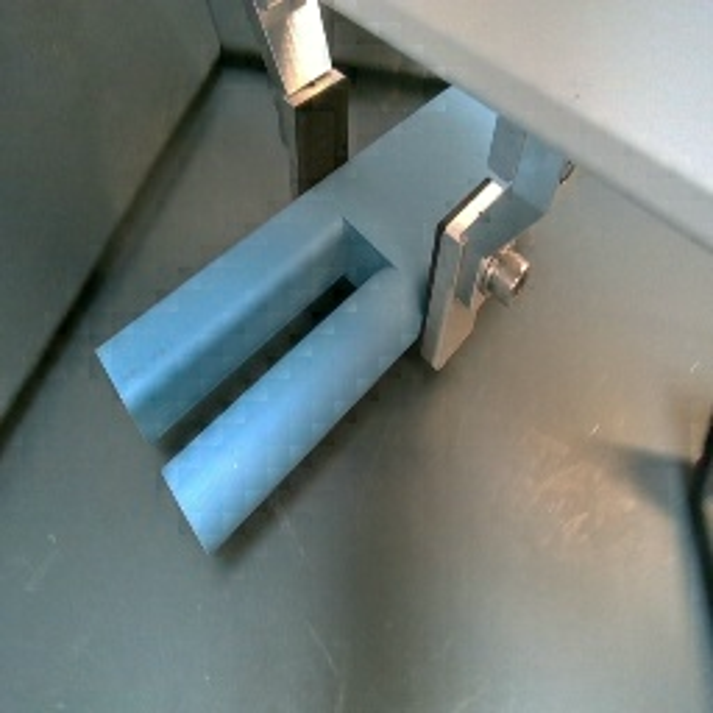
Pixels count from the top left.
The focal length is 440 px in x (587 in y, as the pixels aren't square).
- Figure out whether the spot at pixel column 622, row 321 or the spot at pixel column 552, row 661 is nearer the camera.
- the spot at pixel column 552, row 661
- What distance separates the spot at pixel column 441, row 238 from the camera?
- about 11.3 cm
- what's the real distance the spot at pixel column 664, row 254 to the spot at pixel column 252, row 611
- about 18.2 cm
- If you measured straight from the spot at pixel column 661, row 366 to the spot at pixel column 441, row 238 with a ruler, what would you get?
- about 9.5 cm
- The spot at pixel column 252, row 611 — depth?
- about 11.5 cm
